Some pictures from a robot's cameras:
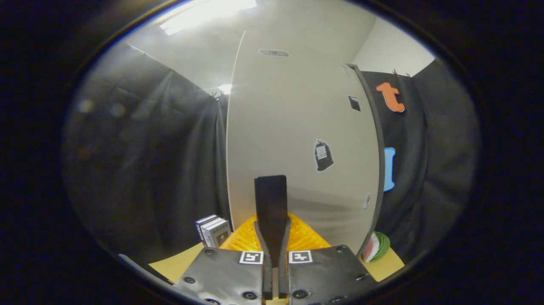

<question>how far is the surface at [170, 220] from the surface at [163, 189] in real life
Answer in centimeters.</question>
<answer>21.3</answer>
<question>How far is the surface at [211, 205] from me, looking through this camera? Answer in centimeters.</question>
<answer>90.1</answer>
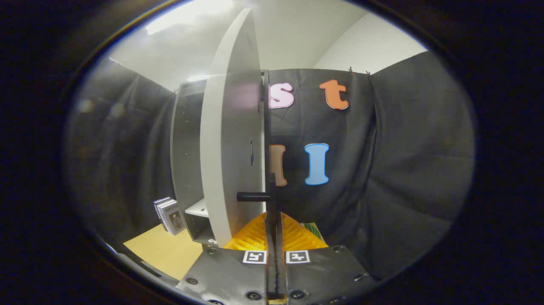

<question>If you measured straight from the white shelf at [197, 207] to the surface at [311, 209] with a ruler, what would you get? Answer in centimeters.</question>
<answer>65.9</answer>
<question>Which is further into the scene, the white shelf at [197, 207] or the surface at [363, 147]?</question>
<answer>surface at [363, 147]</answer>
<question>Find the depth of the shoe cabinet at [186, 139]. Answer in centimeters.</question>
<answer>52.6</answer>
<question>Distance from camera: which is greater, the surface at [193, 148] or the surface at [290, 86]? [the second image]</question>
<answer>surface at [290, 86]</answer>
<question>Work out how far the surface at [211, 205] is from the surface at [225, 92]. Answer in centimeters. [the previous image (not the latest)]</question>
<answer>110.8</answer>
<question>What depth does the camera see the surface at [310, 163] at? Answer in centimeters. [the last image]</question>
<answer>77.9</answer>
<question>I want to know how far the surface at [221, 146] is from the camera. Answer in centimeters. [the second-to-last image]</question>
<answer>99.5</answer>
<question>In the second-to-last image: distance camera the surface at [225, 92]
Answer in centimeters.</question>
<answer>109.3</answer>
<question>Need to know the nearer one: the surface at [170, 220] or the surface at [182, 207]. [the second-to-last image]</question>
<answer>surface at [170, 220]</answer>
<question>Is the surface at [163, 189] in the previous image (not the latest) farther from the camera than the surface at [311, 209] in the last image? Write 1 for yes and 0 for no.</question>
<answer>0</answer>
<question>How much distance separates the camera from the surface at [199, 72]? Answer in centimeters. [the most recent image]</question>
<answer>179.4</answer>
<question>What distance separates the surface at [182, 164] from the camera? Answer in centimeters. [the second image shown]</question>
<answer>49.2</answer>
